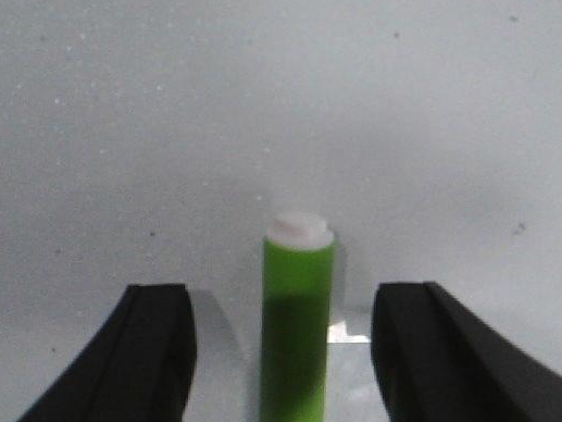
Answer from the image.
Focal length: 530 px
### In three-dimensional space, how far apart are pixel (77, 272) and pixel (498, 247)? Answer in m.
0.10

### Could you estimate how far pixel (77, 272) is from the camera? Answer in m.
0.12

### What is the distance between the camera and pixel (319, 193)? Answer in m.
0.12

### Does pixel (500, 320) appear deeper in the image than pixel (136, 12)?
Yes

### What's the depth of pixel (498, 247) in this frame? Answer in m.
0.13

### What's the z-distance of pixel (190, 218) from the camera? Answer in m.
0.12

